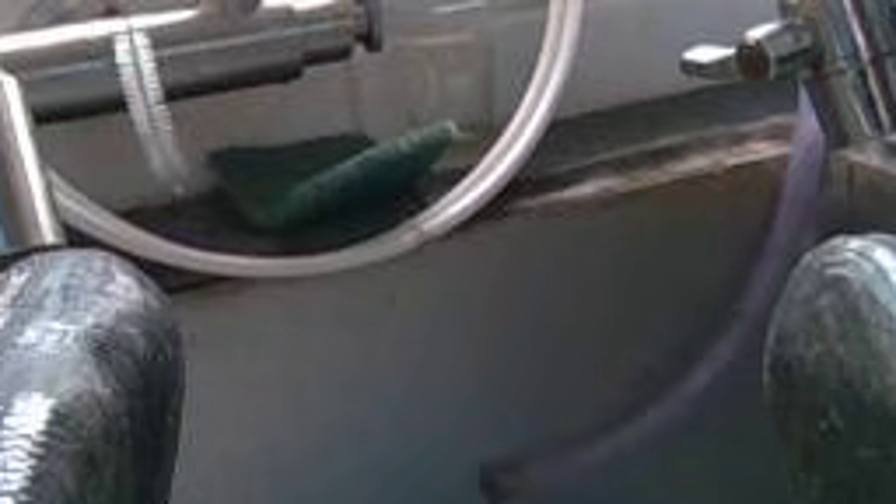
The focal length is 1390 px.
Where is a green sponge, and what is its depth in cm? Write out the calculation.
Pixel: (285, 187)
Opposite edges: (226, 194), (431, 168)
Apparent span = √((431 - 226)² + (194 - 168)²) = 207 px
Actual span ≈ 7.1 cm
Depth = focal length · actual span / apparent span = 1390 · 7.1 / 207 = 47.7 cm
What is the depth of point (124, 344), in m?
0.088
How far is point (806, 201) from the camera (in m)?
0.494
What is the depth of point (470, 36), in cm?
49.1
